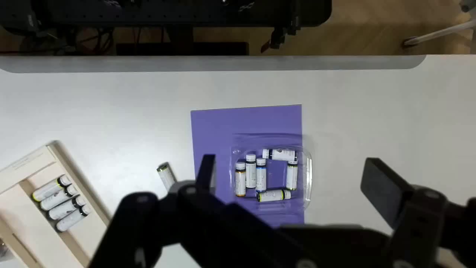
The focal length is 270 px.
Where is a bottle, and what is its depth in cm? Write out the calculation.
Pixel: (260, 161)
Edge pixels: (261, 158), (261, 192)
Size in pixels = 192 − 158 = 34 px
Actual size ≈ 7.8 cm
Depth = focal length × actual size ÷ size in pixels = 270 × 7.8 ÷ 34 = 61.9 cm
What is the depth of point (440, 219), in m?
0.093
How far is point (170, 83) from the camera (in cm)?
59.5
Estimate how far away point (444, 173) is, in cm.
73.3
